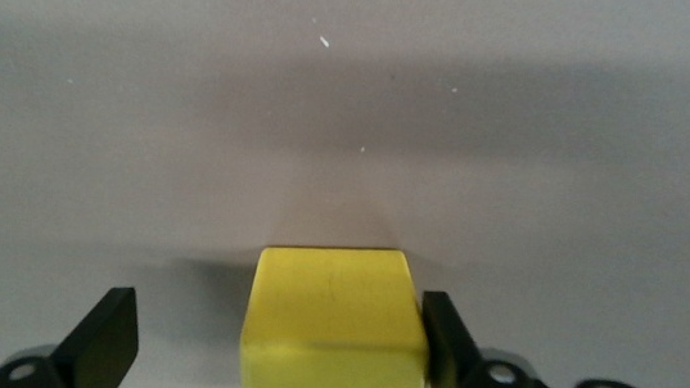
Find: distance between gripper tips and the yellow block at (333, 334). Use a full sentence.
Distance from the claw tips to the yellow block at (333, 334) is estimated at 40 mm.
